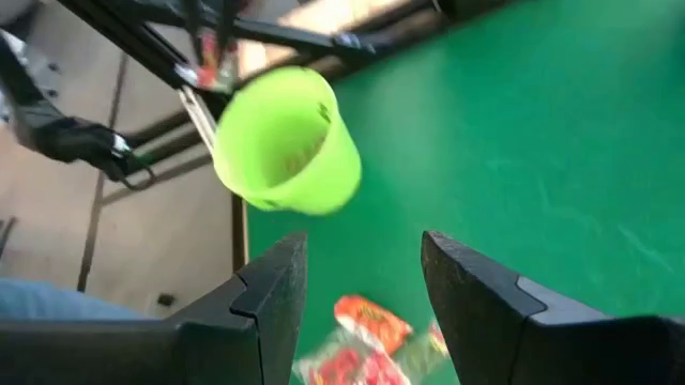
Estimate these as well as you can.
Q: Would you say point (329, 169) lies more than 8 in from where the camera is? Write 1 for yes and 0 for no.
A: 1
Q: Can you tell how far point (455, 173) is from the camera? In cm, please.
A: 37.7 cm
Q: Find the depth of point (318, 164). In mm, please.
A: 315 mm
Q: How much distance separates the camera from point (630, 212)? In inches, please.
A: 11.8 in
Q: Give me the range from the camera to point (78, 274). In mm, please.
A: 1882 mm
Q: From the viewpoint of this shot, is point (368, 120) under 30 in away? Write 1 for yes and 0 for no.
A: 1
